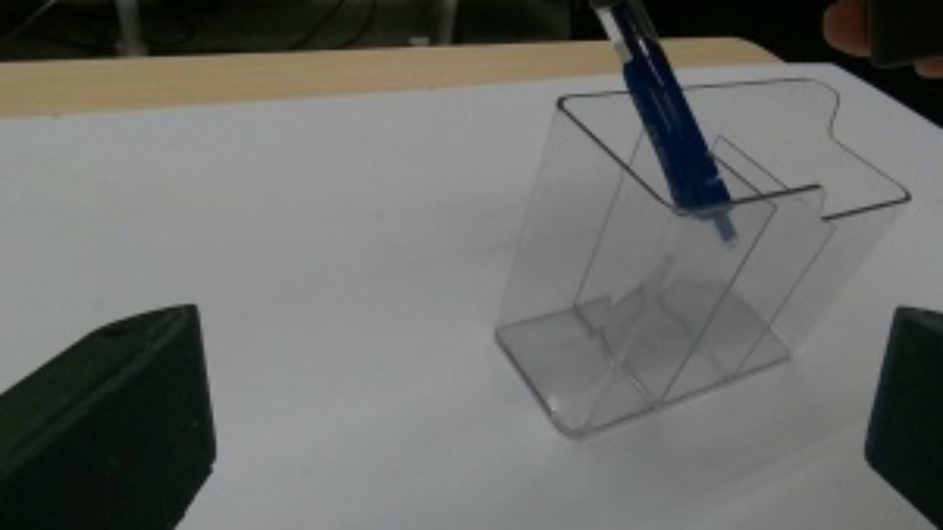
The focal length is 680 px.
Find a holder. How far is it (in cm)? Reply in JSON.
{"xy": [668, 299], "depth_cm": 20.3}
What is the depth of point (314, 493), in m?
0.212
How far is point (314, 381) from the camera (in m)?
0.242
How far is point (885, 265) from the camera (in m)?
0.374
